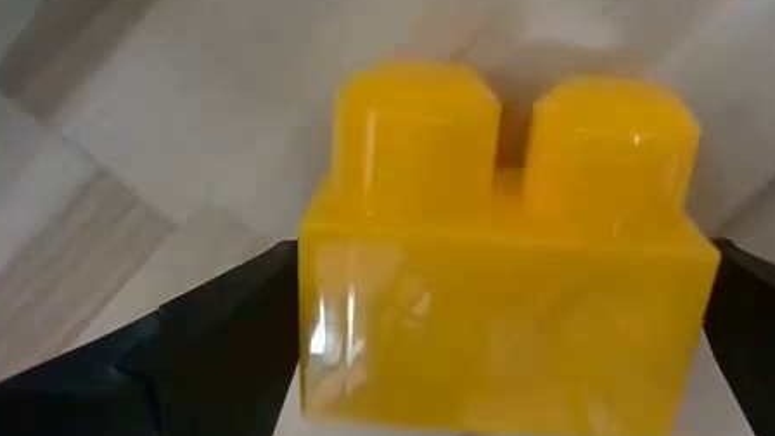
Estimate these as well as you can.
The gap between the jaw tips and the orange-yellow block is about 24mm.
